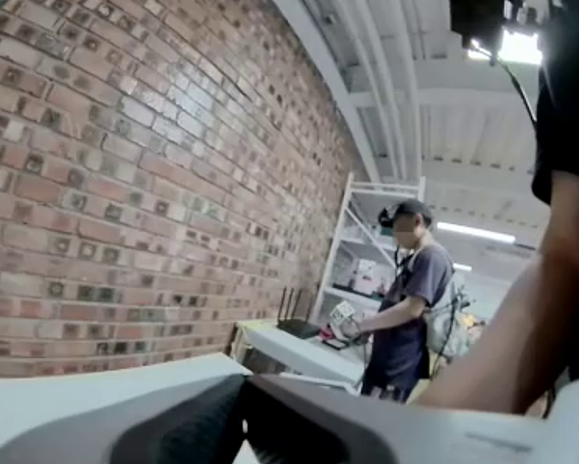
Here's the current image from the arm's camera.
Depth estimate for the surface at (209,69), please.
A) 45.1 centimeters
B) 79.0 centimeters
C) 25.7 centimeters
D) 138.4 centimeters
B) 79.0 centimeters
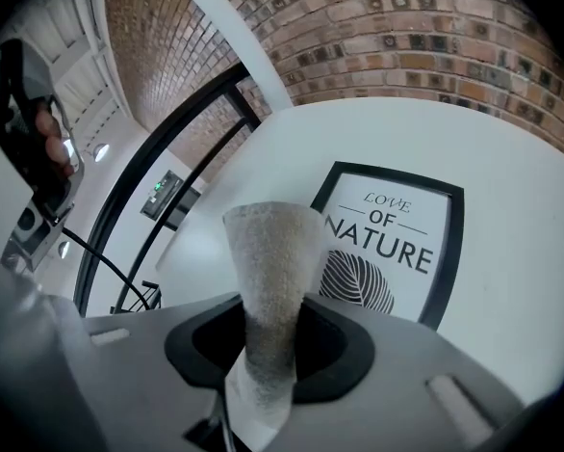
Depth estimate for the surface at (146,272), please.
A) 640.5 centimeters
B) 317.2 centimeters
B) 317.2 centimeters
